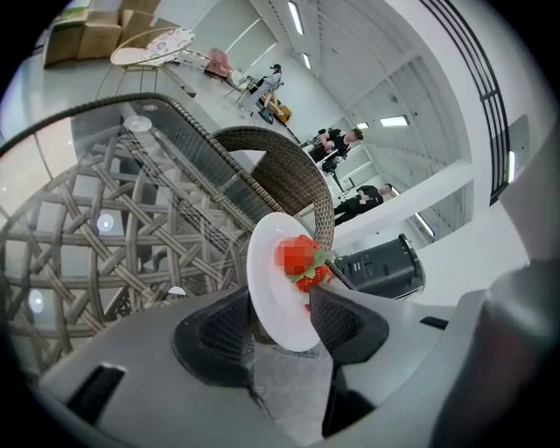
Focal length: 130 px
(1) I'd like the distance from the camera to the spot at x=288, y=195.
(1) 52.1 cm (2) 32.9 cm
Solution: 1
(2) Depth check: which is nearer the camera, the spot at x=386, y=266 or the spot at x=309, y=185?
(1) the spot at x=309, y=185 (2) the spot at x=386, y=266
Solution: 1
(3) Of the spot at x=221, y=235 and the spot at x=339, y=244, which lies nearer to the camera?
(1) the spot at x=339, y=244 (2) the spot at x=221, y=235
Solution: 2
